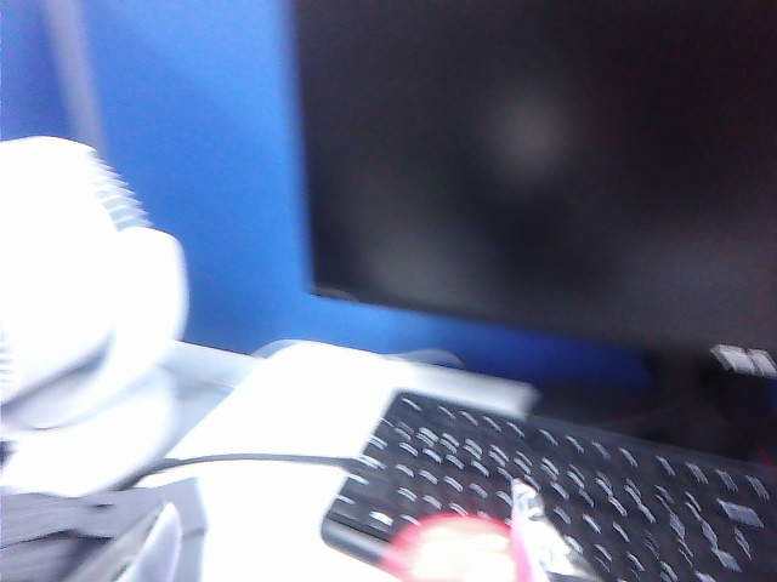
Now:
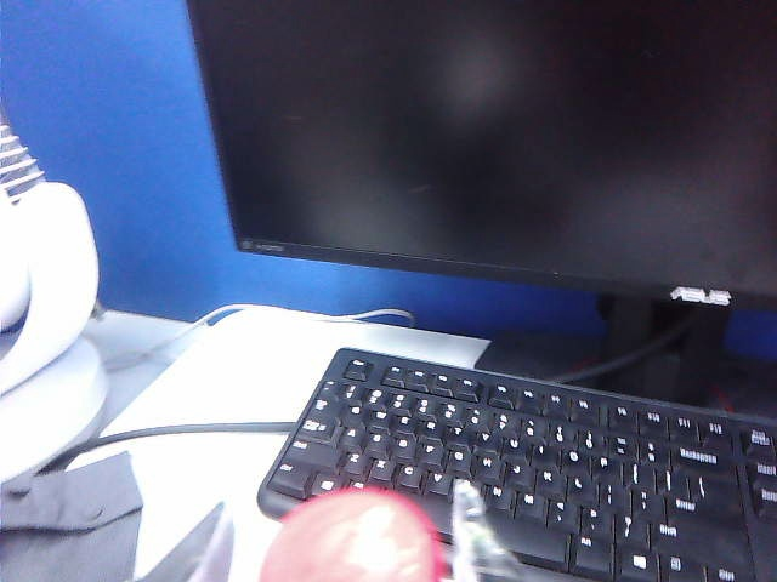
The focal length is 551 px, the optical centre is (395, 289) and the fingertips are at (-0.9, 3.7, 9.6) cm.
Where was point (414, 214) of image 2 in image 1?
[469, 266]
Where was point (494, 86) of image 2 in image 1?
[550, 153]
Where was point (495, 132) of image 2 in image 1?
[549, 194]
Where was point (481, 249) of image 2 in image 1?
[532, 301]
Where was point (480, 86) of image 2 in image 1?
[536, 152]
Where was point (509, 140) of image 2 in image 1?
[562, 201]
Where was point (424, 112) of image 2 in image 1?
[483, 174]
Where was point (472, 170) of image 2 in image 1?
[526, 228]
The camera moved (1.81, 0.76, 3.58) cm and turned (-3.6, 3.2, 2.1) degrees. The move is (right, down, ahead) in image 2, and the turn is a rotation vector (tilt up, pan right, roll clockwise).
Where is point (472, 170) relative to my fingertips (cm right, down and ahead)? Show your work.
In image 1: (526, 228)
Lens distortion: small
With the camera's turn undone = (526, 228) rotated by (3.6, -3.2, -2.1) degrees = (492, 189)
Parallax in x = 492 - 472 = 20 px
Pixels from centre = 492 - 395 = 97 px
Depth = (focal length * move right - pixels from centre * move ahead) / parallax = (551 * 1.81 - 97 * 3.58) / 20 = (997.31 - 347.26) / 20 = 650.05 / 20 = 32.5 cm
Right of the camera = (x - centre x) * depth / focal length = (472 - 395) * 32.5 / 551 = 4.5 cm
Down from the camera = (y - centre y) * depth / focal length = (170 - 289) * 32.5 / 551 = -7.0 cm
Offset = (right, down, depth) - fingertips = (4.5, -7.0, 32.5) - (-0.9, 3.7, 9.6) = (5.4, -10.7, 22.9) cm
Between the fingers? no
